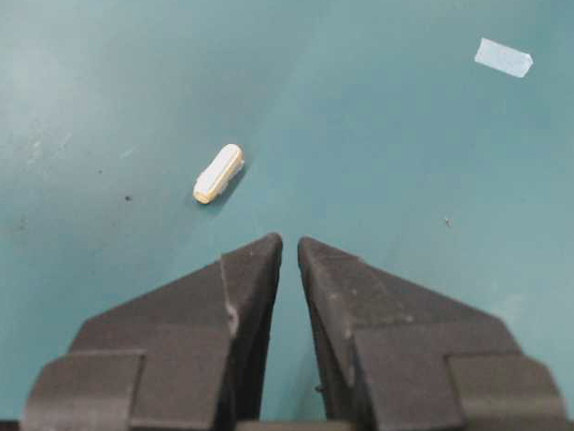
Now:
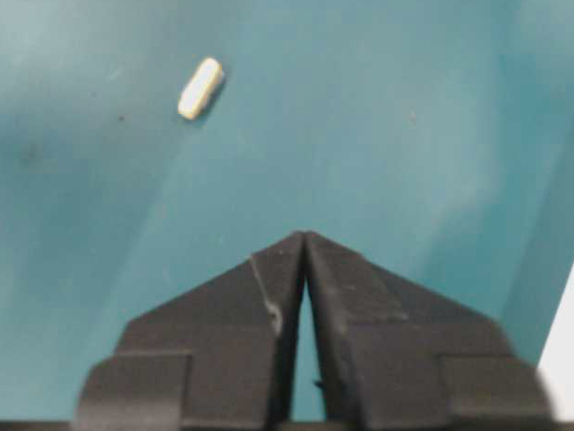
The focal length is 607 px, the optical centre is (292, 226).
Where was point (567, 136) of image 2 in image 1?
out of view
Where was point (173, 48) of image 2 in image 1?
[191, 135]
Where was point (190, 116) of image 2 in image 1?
[205, 199]
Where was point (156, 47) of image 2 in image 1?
[173, 133]
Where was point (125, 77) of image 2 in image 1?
[137, 158]
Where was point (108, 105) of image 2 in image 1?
[115, 183]
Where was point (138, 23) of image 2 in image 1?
[157, 110]
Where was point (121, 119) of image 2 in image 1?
[128, 198]
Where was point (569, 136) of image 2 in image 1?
out of view
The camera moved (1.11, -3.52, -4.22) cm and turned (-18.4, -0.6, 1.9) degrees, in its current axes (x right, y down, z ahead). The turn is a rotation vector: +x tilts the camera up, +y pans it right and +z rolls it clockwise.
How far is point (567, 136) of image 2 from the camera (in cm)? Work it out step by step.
Match in image 1: out of view, so can't triangulate
Estimated depth ≈ 29.3 cm
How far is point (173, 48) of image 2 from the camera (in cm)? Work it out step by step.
Match in image 1: (191, 135)
Lens distortion: small
With the camera's turn undone = (191, 135) rotated by (18.4, 0.6, -1.9) degrees = (180, -78)
Parallax in y = -78 - 48 = -126 px
Pixels from centre = -78 - 226 = -304 px
Depth = (focal length * move down - pixels from centre * move ahead) / parallax = (607 * (-3.52) - (-304) * (-4.22)) / (-126) = (-2136.64 - 1282.88) / (-126) = -3419.52 / (-126) = 27.1 cm
